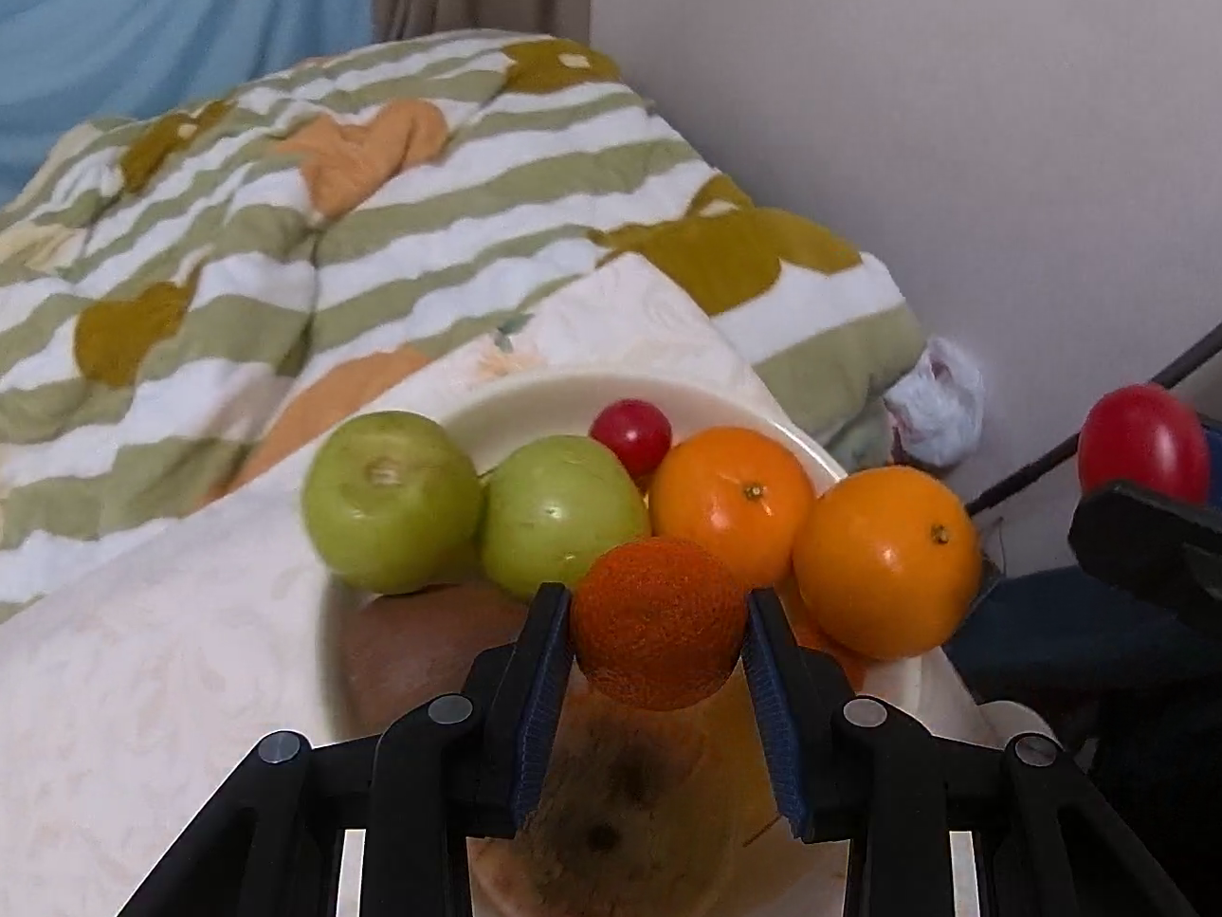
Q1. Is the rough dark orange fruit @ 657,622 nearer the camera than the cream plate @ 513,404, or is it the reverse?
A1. rough dark orange fruit

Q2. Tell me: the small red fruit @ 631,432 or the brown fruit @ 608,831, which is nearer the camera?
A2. brown fruit

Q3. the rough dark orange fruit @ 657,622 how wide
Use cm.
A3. 3.3

